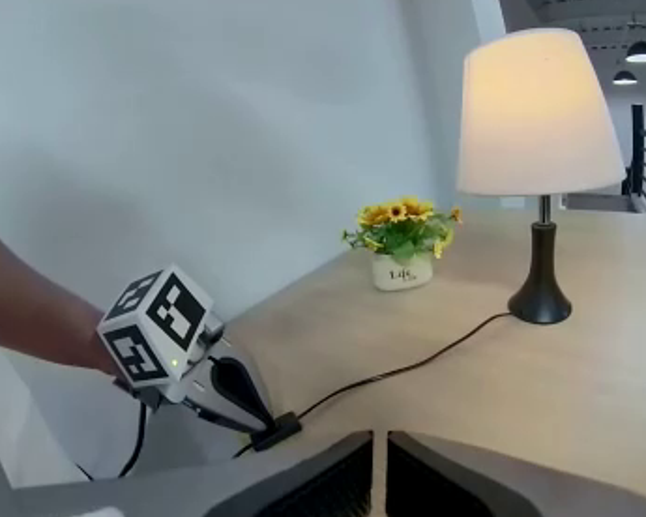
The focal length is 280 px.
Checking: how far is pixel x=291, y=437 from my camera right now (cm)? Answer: 29.2 cm or so.
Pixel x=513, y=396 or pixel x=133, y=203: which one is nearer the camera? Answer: Pixel x=513, y=396 is in front.
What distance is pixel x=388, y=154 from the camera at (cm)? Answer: It's roughly 97.8 cm from the lens.
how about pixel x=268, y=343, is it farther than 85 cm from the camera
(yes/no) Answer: No
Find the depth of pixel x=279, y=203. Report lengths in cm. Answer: Estimated at 73.0 cm.
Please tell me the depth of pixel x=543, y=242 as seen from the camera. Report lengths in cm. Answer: It's about 30.5 cm away.
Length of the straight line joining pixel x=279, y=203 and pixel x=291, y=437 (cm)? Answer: 56.0 cm or so.
